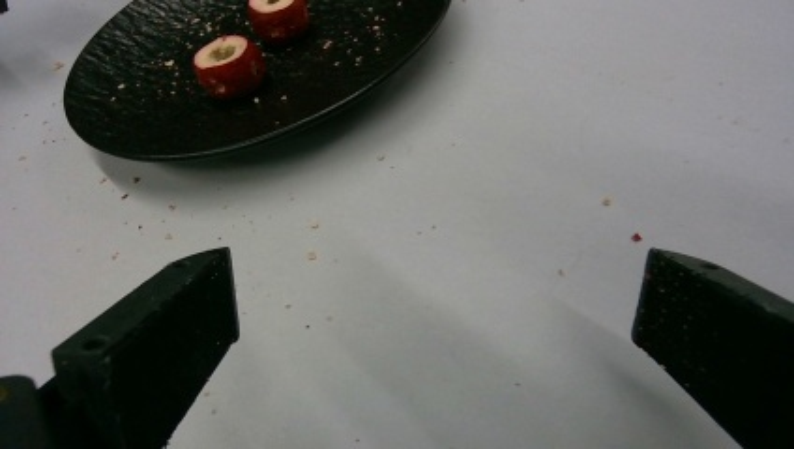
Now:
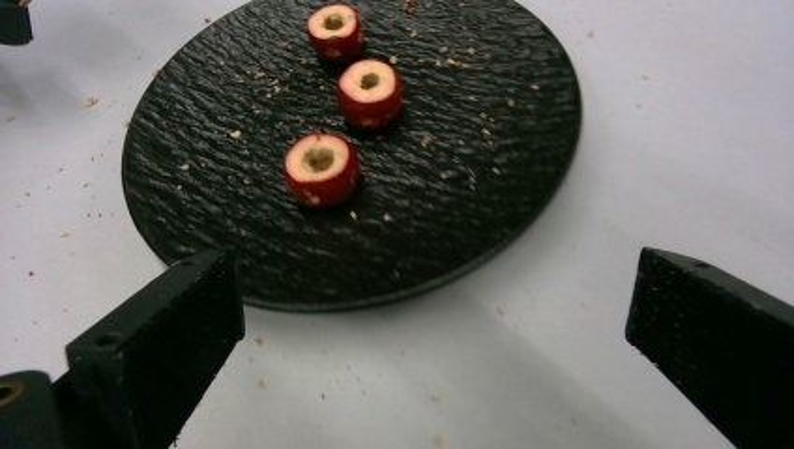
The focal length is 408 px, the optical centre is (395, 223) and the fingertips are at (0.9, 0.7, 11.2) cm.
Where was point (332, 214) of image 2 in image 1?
[239, 102]
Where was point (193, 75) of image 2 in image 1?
[137, 25]
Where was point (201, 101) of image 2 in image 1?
[142, 43]
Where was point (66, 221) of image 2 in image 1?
[24, 149]
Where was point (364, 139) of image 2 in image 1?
[277, 52]
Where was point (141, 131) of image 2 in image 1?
[85, 64]
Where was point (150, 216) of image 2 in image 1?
[83, 116]
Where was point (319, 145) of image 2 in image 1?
[225, 43]
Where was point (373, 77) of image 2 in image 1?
out of view
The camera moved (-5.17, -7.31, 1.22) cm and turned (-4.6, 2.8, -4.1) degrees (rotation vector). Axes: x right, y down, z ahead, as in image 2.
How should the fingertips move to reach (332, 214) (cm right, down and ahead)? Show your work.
Same point in image 1: (239, 102)
Lens distortion: small
With the camera's turn undone = (239, 102) rotated by (4.6, -2.8, 4.1) degrees = (222, 50)
Parallax in y = 50 - 214 = -164 px
Pixels from centre = 50 - 223 = -173 px
Depth = (focal length * move down - pixels from centre * move ahead) / parallax = (408 * (-7.31) - (-173) * 1.22) / (-164) = (-2982.48 - (-211.06)) / (-164) = -2771.42 / (-164) = 16.9 cm
Right of the camera = (x - centre x) * depth / focal length = (332 - 395) * 16.9 / 408 = -2.6 cm
Down from the camera = (y - centre y) * depth / focal length = (214 - 223) * 16.9 / 408 = -0.4 cm
From the fingertips = (right, down, depth) - fingertips = (-2.6, -0.4, 16.9) - (0.9, 0.7, 11.2) = (-3.5, -1.1, 5.7) cm
Is that point where the fingertips would close? no
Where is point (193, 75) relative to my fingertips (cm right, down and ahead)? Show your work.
Same point in image 1: (137, 25)
Lens distortion: small
With the camera's turn undone = (137, 25) rotated by (4.6, -2.8, 4.1) degrees = (113, -45)
Parallax in y = -45 - 75 = -120 px
Pixels from centre = -45 - 223 = -268 px
Depth = (focal length * move down - pixels from centre * move ahead) / parallax = (408 * (-7.31) - (-268) * 1.22) / (-120) = (-2982.48 - (-326.96)) / (-120) = -2655.52 / (-120) = 22.1 cm
Right of the camera = (x - centre x) * depth / focal length = (193 - 395) * 22.1 / 408 = -10.9 cm
Down from the camera = (y - centre y) * depth / focal length = (75 - 223) * 22.1 / 408 = -8.0 cm
From the fingertips = (right, down, depth) - fingertips = (-10.9, -8.0, 22.1) - (0.9, 0.7, 11.2) = (-11.8, -8.7, 10.9) cm
Is that point where the fingertips would close? no
